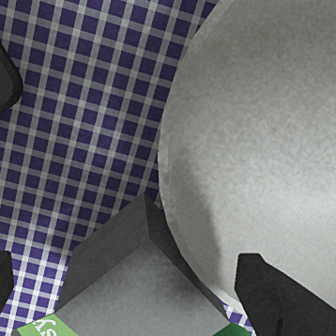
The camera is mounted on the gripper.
measured distance the cube at x=136, y=282 to point x=110, y=240 ... 0.9 in.
viewer distance to point x=244, y=121 ... 5.4 in.
the cube at x=136, y=282 depth estimate ... 4.3 in.
